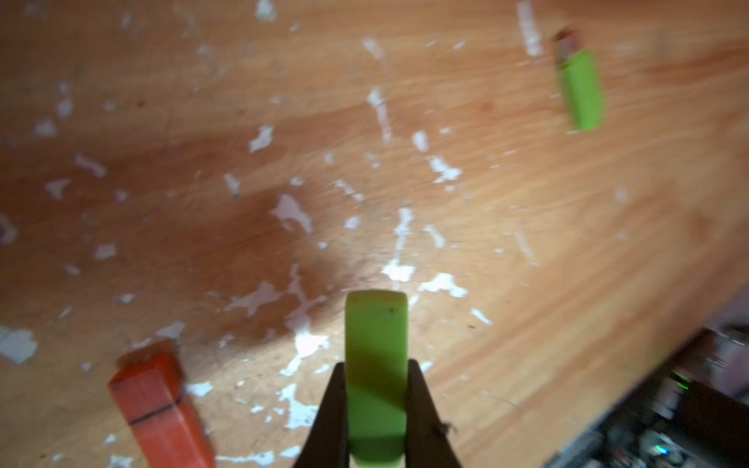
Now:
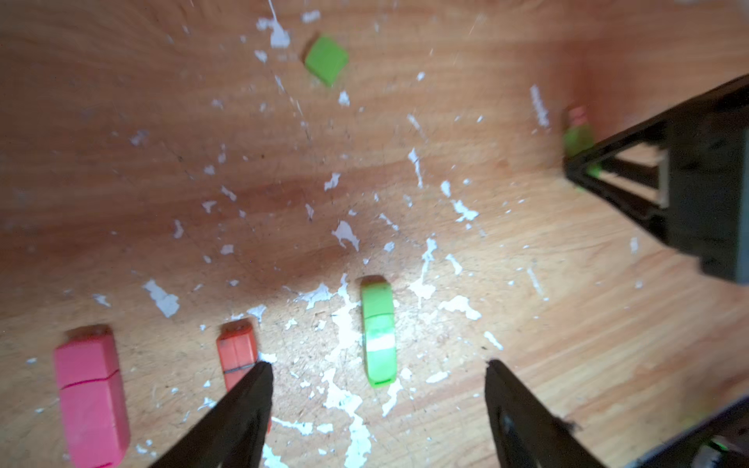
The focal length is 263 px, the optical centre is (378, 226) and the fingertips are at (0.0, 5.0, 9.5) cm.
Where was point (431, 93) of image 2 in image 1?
[394, 6]
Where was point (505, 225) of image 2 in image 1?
[492, 183]
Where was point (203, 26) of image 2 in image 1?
out of view
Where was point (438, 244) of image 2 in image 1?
[415, 214]
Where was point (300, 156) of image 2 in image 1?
[205, 101]
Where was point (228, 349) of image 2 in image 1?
[129, 392]
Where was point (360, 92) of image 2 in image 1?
[290, 1]
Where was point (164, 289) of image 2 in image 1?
[4, 324]
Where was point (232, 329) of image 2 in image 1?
[136, 361]
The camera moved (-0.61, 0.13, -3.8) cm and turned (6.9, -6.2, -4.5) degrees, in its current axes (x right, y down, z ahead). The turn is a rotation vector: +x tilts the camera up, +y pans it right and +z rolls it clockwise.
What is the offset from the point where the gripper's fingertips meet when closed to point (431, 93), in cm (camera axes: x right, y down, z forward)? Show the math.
In image 1: (394, 6)
Lens distortion: small
Corrected for the turn = (394, 6) rotated by (-6.9, 6.2, 4.5) degrees = (435, 55)
Disparity in y = 55 - 93 = -38 px
Pixels from centre = 55 - 226 = -171 px
Depth = (focal length * move down - pixels from centre * move ahead) / disparity = (263 * 0.13 - (-171) * (-3.8)) / (-38) = (34.19 - 649.8) / (-38) = -615.61 / (-38) = 16.2 cm
Right of the camera: about 3.2 cm
Down from the camera: about -7.7 cm
Offset = (right, down, depth) - fingertips = (3.2, -7.7, 16.2) - (0.0, 5.0, 9.5) = (3.2, -12.7, 6.7) cm
Would closing now pinch that exact spot? no
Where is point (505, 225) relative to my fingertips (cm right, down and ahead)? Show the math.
In image 1: (492, 183)
Lens distortion: small
Corrected for the turn = (492, 183) rotated by (-6.9, 6.2, 4.5) degrees = (528, 224)
Disparity in x = 528 - 505 = 23 px
Pixels from centre = 528 - 378 = 150 px
Depth = (focal length * move right - pixels from centre * move ahead) / disparity = (263 * (-0.61) - 150 * (-3.8)) / 23 = (-160.43 - (-570)) / 23 = 409.57 / 23 = 17.8 cm
Right of the camera = (x - centre x) * depth / focal length = (505 - 378) * 17.8 / 263 = 8.6 cm
Down from the camera = (y - centre y) * depth / focal length = (225 - 226) * 17.8 / 263 = -0.1 cm
Offset = (right, down, depth) - fingertips = (8.6, -0.1, 17.8) - (0.0, 5.0, 9.5) = (8.6, -5.1, 8.3) cm
Would closing now pinch that exact spot? no
